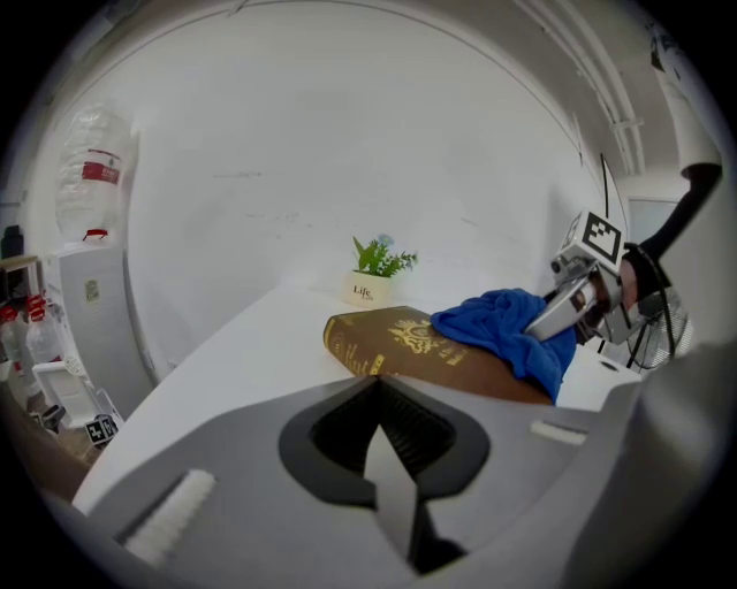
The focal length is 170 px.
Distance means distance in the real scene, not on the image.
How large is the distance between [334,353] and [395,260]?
10.97 inches

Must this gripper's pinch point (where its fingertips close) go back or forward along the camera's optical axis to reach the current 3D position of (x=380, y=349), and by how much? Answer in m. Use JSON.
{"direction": "forward", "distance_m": 0.039}

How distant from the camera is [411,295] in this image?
1.823ft

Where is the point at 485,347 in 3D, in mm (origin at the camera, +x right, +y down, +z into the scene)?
(127, 62, 166)

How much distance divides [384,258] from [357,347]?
27.3cm

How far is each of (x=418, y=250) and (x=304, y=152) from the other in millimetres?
441

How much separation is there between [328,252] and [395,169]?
31.6 cm

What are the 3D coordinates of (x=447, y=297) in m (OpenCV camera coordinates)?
(0.275, 0.018, 0.587)

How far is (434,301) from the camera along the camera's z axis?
1.902 ft

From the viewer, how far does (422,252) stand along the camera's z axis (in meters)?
0.527

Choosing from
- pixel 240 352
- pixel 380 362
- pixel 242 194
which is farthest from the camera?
pixel 242 194

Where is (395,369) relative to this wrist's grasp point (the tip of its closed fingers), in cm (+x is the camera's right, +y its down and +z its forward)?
(1.2, 0.8, 2.0)

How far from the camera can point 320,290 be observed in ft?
1.568

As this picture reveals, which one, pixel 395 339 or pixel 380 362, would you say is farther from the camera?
pixel 395 339

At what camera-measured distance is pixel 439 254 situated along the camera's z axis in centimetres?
54.1

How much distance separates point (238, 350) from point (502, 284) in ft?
2.843

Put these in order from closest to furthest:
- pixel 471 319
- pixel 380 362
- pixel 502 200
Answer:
pixel 380 362, pixel 471 319, pixel 502 200

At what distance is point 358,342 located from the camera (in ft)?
0.530

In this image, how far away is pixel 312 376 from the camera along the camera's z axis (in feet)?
0.543

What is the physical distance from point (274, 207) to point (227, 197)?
0.151m

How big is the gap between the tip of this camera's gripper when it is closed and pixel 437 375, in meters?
0.056

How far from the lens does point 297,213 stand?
0.424 m

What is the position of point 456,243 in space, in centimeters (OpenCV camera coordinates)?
(29.6, -16.8, 54.6)

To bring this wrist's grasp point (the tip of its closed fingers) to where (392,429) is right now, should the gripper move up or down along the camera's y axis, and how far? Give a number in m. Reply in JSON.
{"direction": "down", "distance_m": 0.030}

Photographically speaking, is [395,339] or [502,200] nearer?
[395,339]

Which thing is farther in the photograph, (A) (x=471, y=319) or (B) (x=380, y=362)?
(A) (x=471, y=319)

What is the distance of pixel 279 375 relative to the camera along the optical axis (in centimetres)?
15.4
